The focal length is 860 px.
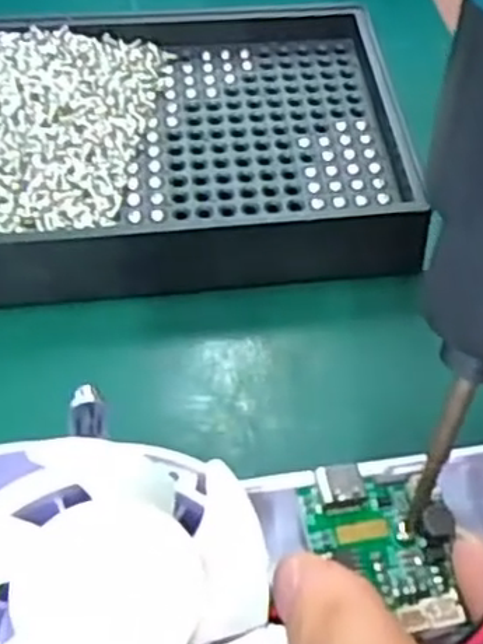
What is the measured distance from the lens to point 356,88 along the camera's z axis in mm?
252

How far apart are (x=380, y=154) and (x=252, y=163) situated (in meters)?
0.04

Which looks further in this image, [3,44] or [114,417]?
[3,44]

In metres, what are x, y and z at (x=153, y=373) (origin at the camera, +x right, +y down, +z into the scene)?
(-0.021, 0.012, 0.208)

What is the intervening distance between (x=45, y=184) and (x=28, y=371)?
4.8cm

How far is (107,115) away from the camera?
237 millimetres

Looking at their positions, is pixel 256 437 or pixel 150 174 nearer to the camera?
pixel 256 437

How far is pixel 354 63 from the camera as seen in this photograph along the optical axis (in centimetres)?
25.8

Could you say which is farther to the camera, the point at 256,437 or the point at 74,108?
the point at 74,108

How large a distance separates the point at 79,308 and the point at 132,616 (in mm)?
106

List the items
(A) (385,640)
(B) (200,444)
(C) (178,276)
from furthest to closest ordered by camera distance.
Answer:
(C) (178,276), (B) (200,444), (A) (385,640)

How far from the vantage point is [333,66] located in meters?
0.26

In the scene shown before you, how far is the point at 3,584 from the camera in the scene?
0.13m

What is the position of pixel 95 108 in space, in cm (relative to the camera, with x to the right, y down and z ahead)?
(-3.9, -5.9, 23.8)

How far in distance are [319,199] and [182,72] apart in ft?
0.21

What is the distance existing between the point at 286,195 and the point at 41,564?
0.13m

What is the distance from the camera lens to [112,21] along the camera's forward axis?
0.25 meters

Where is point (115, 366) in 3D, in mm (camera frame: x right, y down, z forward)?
(-30, 10, 209)

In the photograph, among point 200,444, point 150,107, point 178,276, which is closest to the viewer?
point 200,444

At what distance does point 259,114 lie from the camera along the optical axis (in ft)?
0.80

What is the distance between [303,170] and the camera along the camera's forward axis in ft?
0.76

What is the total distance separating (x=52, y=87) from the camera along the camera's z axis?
0.24 metres

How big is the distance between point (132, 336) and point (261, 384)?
0.114ft
